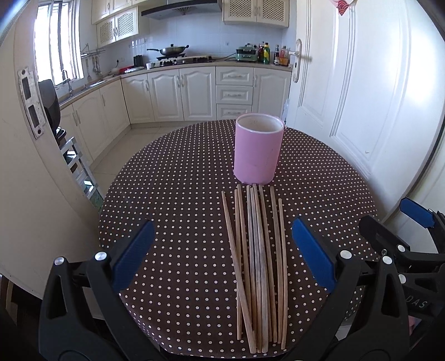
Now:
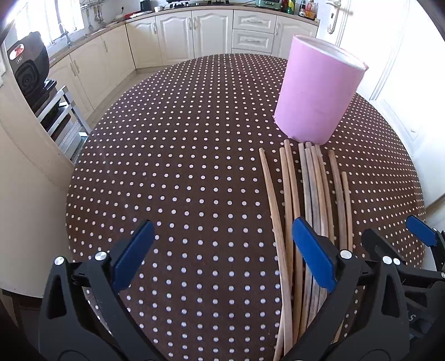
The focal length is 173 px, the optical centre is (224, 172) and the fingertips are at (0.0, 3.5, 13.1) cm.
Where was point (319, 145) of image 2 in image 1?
[262, 185]
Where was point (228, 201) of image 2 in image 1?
[201, 230]
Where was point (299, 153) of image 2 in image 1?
[246, 191]
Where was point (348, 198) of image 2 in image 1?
[282, 216]
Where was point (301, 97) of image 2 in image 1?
[243, 158]
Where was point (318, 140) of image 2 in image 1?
[262, 182]
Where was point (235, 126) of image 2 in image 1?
[208, 179]
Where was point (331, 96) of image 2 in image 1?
[260, 154]
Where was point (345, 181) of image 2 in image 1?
[280, 204]
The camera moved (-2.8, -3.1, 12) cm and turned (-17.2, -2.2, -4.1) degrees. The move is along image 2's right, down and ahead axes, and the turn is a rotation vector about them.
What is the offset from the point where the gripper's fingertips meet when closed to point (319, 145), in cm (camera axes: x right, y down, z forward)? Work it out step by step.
In image 1: (262, 185)
Lens distortion: too large to triangulate
Estimated depth ≈ 17.2 cm
Right of the camera ≈ 10.7 cm
Down from the camera ≈ -3.0 cm
From the fingertips = (right, down, depth) - fingertips = (10.7, -3.0, 17.2) - (0.0, 3.5, 13.1) = (10.7, -6.5, 4.1) cm
Between the fingers? no
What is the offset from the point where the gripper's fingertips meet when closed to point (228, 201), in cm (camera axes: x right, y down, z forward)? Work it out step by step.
In image 1: (201, 230)
Lens distortion: too large to triangulate
Estimated depth ≈ 14.5 cm
Right of the camera = (x - centre x) × depth / focal length = (228 - 224) × 14.5 / 173 = 0.3 cm
Down from the camera = (y - centre y) × depth / focal length = (201 - 172) × 14.5 / 173 = 2.4 cm
From the fingertips = (right, down, depth) - fingertips = (0.3, 2.4, 14.5) - (0.0, 3.5, 13.1) = (0.3, -1.1, 1.4) cm
Between the fingers? no
